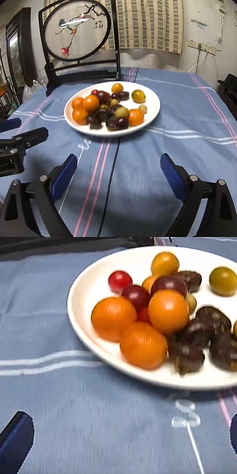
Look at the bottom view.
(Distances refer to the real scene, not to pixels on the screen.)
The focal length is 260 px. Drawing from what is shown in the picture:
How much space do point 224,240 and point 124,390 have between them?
0.398 meters

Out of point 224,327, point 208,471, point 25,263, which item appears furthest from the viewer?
point 25,263

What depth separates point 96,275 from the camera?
1.067 ft

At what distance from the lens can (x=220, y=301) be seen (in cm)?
31.8

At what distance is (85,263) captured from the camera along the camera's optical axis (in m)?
0.400

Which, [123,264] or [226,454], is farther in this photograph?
[123,264]

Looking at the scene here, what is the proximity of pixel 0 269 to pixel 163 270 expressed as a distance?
265 mm

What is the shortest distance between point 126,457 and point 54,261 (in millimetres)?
328

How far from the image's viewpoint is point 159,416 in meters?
0.219

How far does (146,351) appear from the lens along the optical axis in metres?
0.221

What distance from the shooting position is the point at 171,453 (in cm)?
19.8

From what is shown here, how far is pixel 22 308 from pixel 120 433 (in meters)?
0.213

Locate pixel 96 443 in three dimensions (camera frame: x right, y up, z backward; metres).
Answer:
(-0.018, -0.072, -0.207)

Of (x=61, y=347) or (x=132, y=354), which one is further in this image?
(x=61, y=347)

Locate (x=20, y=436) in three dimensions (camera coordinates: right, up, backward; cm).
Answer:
(-4.1, -3.4, -9.9)

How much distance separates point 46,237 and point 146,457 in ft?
1.188

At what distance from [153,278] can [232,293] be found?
0.118 meters

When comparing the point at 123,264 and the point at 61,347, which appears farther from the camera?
the point at 123,264

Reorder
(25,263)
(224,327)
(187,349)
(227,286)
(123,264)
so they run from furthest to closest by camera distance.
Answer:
(25,263)
(123,264)
(227,286)
(224,327)
(187,349)

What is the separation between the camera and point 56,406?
22.9cm

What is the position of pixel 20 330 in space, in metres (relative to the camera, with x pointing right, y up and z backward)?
(-0.117, 0.029, -0.296)

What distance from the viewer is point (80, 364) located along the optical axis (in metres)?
0.258

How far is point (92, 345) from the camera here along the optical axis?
0.227 meters
